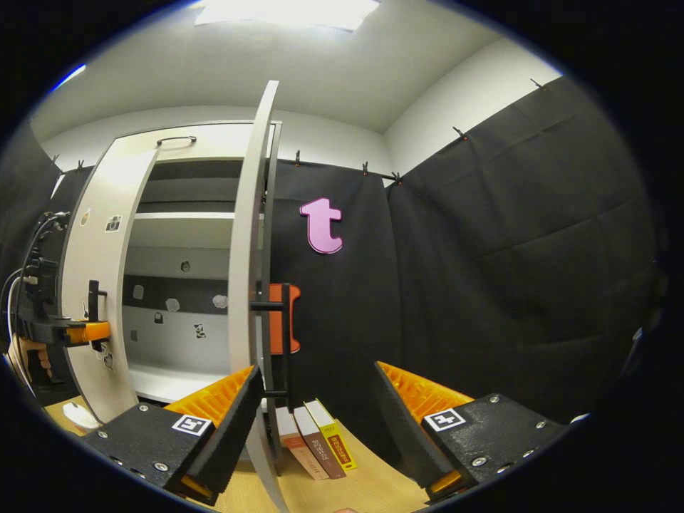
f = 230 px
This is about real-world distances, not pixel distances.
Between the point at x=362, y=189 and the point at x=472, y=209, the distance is 64.9 cm.
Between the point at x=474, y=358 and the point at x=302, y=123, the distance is 229.1 cm.
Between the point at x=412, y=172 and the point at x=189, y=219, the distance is 110.5 cm.
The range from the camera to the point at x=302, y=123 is 178.1 cm.
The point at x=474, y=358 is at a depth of 63.2 cm.
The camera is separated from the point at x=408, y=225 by 111.8 cm.
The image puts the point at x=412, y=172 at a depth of 112.8 cm.
